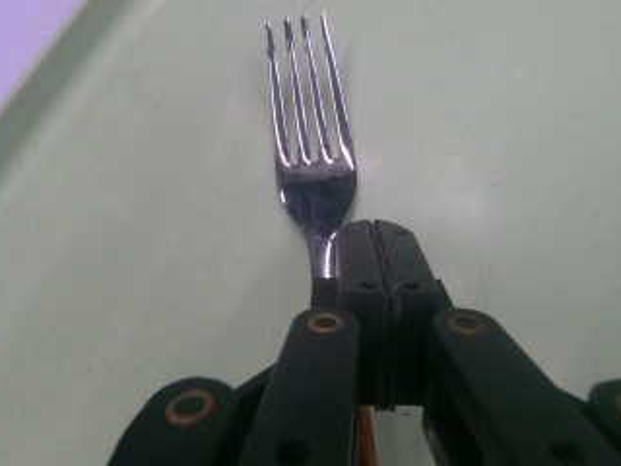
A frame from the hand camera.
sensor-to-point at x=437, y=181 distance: 12 centimeters.
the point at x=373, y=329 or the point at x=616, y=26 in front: The point at x=373, y=329.
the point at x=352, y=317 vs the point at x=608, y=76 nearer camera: The point at x=352, y=317.
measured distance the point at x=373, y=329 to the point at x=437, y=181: 6 centimeters.
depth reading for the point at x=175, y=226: 13 centimeters.
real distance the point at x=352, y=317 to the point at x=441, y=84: 9 centimeters.
